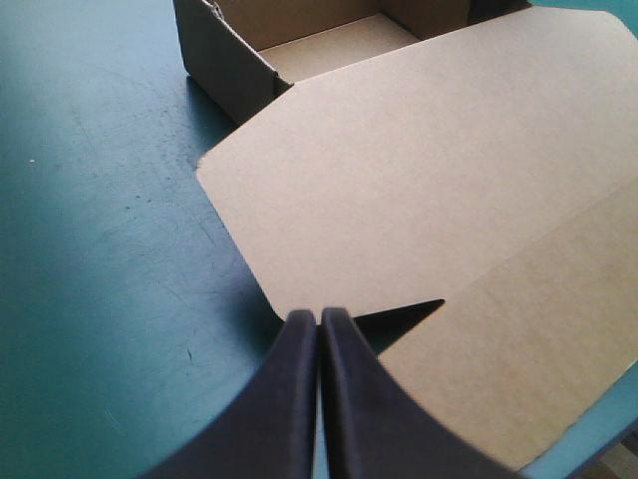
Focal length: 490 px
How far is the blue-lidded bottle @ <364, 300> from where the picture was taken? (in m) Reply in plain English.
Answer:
I can't see the blue-lidded bottle here.
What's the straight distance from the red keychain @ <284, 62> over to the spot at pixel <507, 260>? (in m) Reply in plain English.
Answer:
I can't tell, because I don't see any red keychain.
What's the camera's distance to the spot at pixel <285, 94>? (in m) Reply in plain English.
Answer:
The distance from the camera to the spot at pixel <285, 94> is 0.364 m.
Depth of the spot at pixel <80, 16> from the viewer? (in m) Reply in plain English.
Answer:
Relative to the camera, the spot at pixel <80, 16> sits at a depth of 0.596 m.
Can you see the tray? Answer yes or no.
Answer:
yes
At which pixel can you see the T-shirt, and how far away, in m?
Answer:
I can't see the T-shirt here.
